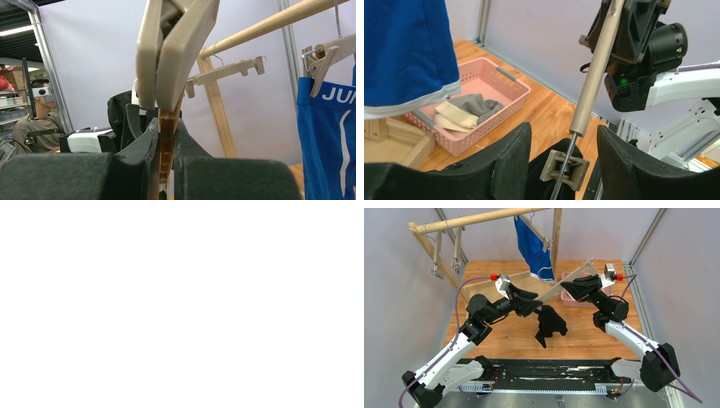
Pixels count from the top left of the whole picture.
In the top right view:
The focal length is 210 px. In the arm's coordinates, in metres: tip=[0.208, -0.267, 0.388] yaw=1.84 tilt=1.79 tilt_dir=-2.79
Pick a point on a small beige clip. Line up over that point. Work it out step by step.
Small beige clip: at (578, 176)
Spot straight below the gripper: (563, 127)
Offset right in the image ≈ 0.014 m
Offset up in the image ≈ -0.031 m
Image right, in the arm's axes = (cos(yaw), sin(yaw)) = (cos(1.84), sin(1.84)) = (-0.266, 0.964)
Image up, in the arm's axes = (-sin(yaw), cos(yaw)) = (-0.964, -0.266)
Move = offset right · image right + offset up · image up = 0.014 · (-0.266, 0.964) + (-0.031) · (-0.964, -0.266) = (0.026, 0.022) m
Goal = tip + move = (0.208, -0.267) + (0.026, 0.022) = (0.234, -0.245) m
Length of the move = √(0.026² + 0.022²) = 0.034 m
Lined up already (within 0.02 m)? 0.034 ≥ 0.02, so no
